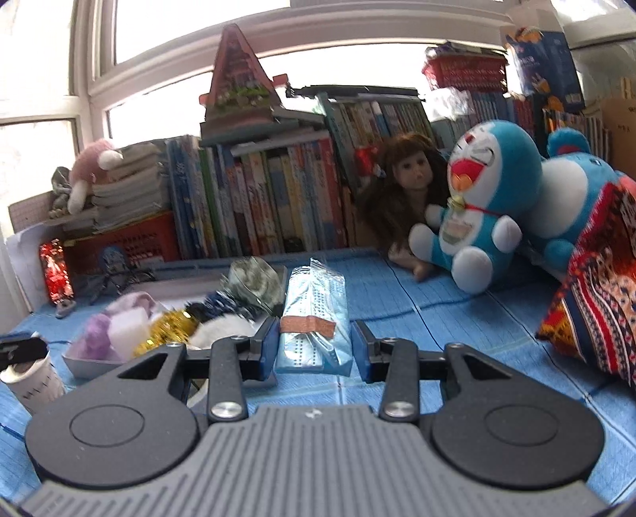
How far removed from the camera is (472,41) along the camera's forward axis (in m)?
0.570

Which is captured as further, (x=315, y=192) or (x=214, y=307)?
(x=315, y=192)

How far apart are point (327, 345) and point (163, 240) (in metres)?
0.562

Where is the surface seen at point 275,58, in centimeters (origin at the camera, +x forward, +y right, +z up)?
(66.2, -10.7, 52.2)

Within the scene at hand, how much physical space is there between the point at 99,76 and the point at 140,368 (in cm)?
105.9

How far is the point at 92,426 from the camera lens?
0.040 meters

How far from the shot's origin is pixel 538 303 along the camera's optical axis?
0.975 ft

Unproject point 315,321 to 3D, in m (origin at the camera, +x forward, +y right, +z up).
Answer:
(0.135, 0.000, -0.031)

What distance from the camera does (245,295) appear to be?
1.261ft

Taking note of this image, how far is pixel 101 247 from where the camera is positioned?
578mm

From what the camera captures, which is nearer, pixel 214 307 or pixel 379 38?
pixel 214 307

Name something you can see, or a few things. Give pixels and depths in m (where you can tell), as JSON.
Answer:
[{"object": "patterned cushion", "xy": [596, 302]}, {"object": "blue cat plush", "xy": [473, 207], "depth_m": 0.350}, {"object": "brown-haired doll", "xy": [409, 175], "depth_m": 0.465}]

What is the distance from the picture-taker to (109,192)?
20.69 inches

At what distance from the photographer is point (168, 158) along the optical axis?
1.770 feet

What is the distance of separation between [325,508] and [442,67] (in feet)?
2.379

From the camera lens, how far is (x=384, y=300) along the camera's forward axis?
0.389 metres

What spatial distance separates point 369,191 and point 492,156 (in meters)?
0.238

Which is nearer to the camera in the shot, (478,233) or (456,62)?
(478,233)
